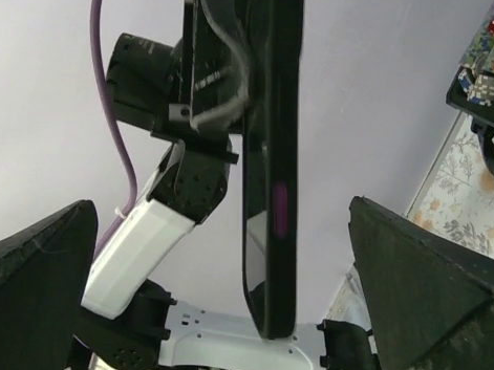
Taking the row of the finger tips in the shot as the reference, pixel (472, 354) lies below it.
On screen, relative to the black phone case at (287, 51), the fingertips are lower.
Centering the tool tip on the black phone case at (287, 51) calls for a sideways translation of 2.4 centimeters right.
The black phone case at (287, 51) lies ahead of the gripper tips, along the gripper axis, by 5.1 centimeters.
